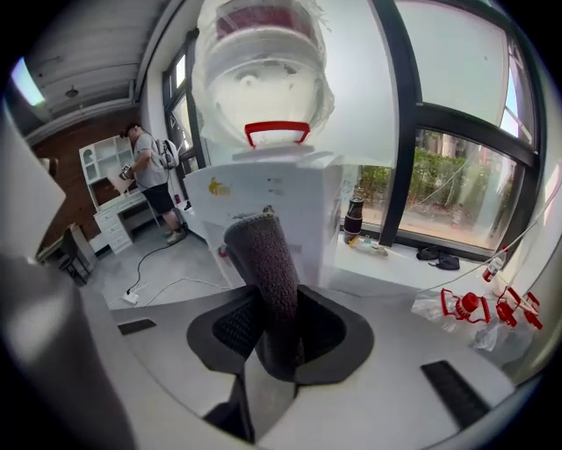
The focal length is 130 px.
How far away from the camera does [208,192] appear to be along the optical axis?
0.703 ft

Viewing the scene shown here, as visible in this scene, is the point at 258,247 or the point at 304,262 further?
the point at 304,262

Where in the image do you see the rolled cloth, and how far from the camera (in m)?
(263, 263), 0.091 m

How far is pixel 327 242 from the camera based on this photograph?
0.19 meters

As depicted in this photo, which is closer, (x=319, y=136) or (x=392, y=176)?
(x=392, y=176)

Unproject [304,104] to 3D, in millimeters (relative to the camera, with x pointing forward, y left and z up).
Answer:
(178, -38, 199)

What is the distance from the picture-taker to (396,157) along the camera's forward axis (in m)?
0.44

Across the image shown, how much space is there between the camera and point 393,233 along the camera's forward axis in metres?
0.57

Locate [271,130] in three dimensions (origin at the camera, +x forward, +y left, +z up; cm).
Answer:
(19.3, 1.6, 15.2)

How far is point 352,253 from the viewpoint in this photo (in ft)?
2.04

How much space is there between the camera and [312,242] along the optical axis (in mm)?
167

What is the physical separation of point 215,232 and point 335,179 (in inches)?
10.10

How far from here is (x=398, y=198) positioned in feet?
1.62

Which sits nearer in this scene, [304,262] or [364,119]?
[304,262]

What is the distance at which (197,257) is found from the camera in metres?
1.24

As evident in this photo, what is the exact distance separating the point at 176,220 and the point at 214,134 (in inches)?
74.69

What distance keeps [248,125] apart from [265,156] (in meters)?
0.06

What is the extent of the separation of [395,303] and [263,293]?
2.426 feet
